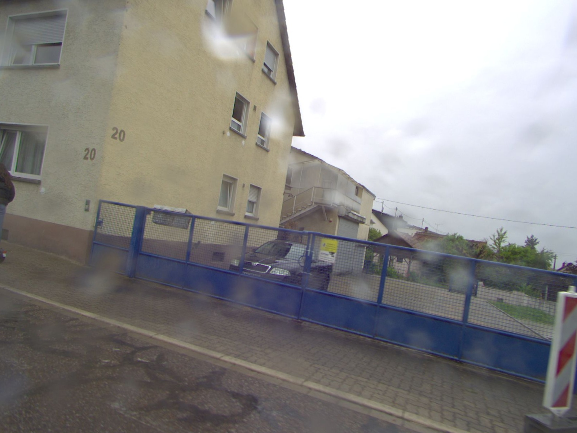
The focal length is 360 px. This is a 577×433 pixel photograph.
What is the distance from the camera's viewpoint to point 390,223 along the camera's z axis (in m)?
65.2

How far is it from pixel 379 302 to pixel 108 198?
27.7 ft

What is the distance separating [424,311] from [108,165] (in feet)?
32.7

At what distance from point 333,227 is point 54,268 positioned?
16.8 metres

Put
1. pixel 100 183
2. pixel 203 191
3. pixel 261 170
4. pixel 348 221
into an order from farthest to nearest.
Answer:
pixel 348 221 → pixel 261 170 → pixel 203 191 → pixel 100 183

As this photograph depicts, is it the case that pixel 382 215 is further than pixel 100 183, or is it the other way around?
pixel 382 215

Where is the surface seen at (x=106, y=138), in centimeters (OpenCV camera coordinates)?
(-421, -173, 842)

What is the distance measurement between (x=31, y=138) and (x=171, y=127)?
12.7 feet

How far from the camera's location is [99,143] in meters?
8.42

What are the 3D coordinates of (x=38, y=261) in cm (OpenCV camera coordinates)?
(-539, 95, 785)

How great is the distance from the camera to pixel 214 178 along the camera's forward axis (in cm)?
1230

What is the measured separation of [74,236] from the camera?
8458 mm

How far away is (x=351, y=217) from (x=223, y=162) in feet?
41.6

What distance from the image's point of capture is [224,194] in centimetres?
1358

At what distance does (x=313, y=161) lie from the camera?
22.1m

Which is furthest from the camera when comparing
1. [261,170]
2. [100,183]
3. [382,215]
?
[382,215]

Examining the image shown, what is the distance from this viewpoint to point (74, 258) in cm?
842

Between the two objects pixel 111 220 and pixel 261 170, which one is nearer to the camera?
pixel 111 220

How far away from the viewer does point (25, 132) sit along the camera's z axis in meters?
9.83

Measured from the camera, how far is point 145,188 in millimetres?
9613

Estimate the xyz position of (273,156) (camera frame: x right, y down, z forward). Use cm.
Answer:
(-67, -255, 1588)

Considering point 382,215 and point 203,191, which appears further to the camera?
point 382,215

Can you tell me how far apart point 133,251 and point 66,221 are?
223 cm
